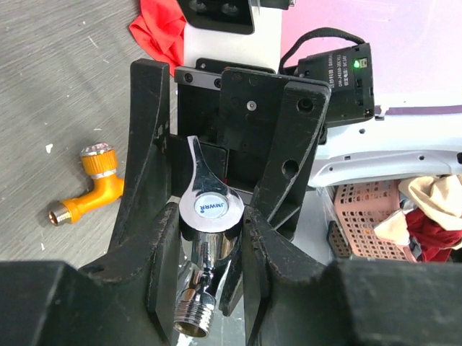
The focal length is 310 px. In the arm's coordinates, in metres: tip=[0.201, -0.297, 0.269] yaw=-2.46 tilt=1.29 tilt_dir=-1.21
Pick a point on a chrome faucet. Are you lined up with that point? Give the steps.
Chrome faucet: pixel (211, 207)
Where the gripper would land if lowered vertically: (140, 221)
Error right in the picture ≈ -0.007 m, after correcting for the viewing angle (in raw pixels, the point is right of the landing spot)
Error up in the picture ≈ 0.001 m
Picture right, in the arm's axes = (cos(yaw), sin(yaw)) = (cos(-2.46), sin(-2.46)) = (-0.777, -0.630)
Picture up, in the arm's axes = (-sin(yaw), cos(yaw)) = (0.630, -0.777)
Move = error right · picture right + error up · picture up = -0.007 · (-0.777, -0.630) + 0.001 · (0.630, -0.777) = (0.006, 0.004) m
Goal = tip + move = (0.201, -0.297) + (0.006, 0.004) = (0.207, -0.293) m
Distance to move = √(0.006² + 0.004²) = 0.007 m
Lined up (within 0.02 m)? 0.007 < 0.02, so yes
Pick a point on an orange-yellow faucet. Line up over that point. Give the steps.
Orange-yellow faucet: pixel (99, 158)
Where the gripper would land if lowered vertically: (140, 221)
Error right in the picture ≈ 0.050 m, after correcting for the viewing angle (in raw pixels, the point is left of the landing spot)
Error up in the picture ≈ 0.088 m
Picture right, in the arm's axes = (cos(yaw), sin(yaw)) = (cos(-2.46), sin(-2.46)) = (-0.777, -0.630)
Picture up, in the arm's axes = (-sin(yaw), cos(yaw)) = (0.630, -0.777)
Move = error right · picture right + error up · picture up = 0.050 · (-0.777, -0.630) + 0.088 · (0.630, -0.777) = (0.017, -0.100) m
Goal = tip + move = (0.201, -0.297) + (0.017, -0.100) = (0.218, -0.397) m
Distance to move = √(0.017² + (-0.100)²) = 0.101 m
Lined up to begin with (within 0.02 m)? 0.101 ≥ 0.02, so no
